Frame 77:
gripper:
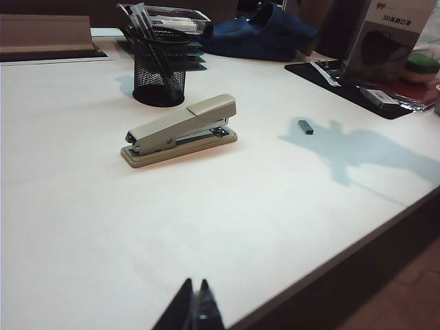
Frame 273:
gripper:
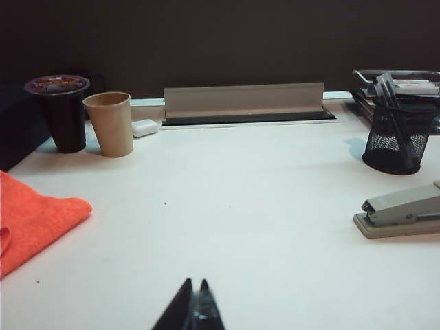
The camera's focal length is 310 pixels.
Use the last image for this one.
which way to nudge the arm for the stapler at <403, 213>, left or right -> Right.
